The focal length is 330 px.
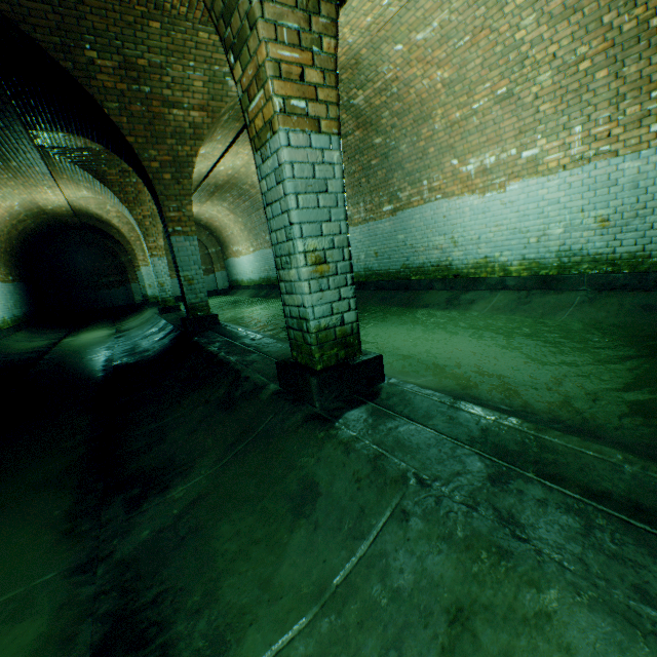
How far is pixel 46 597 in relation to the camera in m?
1.67

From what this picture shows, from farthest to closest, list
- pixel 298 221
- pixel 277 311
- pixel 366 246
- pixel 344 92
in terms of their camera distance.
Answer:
pixel 277 311 → pixel 366 246 → pixel 344 92 → pixel 298 221

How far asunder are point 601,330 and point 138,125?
24.3ft

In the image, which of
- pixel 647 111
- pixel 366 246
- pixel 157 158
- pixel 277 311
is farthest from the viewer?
pixel 277 311

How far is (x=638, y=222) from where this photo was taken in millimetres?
4445

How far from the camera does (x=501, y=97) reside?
17.3 feet

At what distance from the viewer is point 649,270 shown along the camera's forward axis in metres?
4.46

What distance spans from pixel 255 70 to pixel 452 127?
5.35 metres

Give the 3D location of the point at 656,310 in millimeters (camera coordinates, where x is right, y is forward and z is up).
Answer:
(4091, 4098, 224)

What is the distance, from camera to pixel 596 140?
4578mm

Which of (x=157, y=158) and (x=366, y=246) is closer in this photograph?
(x=157, y=158)

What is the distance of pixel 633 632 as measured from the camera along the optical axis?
808 millimetres

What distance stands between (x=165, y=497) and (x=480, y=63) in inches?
272

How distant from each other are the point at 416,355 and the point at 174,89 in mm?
5597

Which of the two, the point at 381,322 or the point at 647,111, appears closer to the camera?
the point at 647,111

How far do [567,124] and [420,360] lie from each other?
13.8 ft

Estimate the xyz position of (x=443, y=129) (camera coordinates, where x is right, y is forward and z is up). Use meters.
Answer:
(2.19, 6.23, 3.77)

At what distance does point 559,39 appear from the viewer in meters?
4.37

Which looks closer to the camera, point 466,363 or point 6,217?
point 466,363

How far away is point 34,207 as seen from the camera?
11992mm

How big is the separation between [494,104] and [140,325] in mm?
11093

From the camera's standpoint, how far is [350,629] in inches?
44.0

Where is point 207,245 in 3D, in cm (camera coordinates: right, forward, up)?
(-754, 2055, 517)
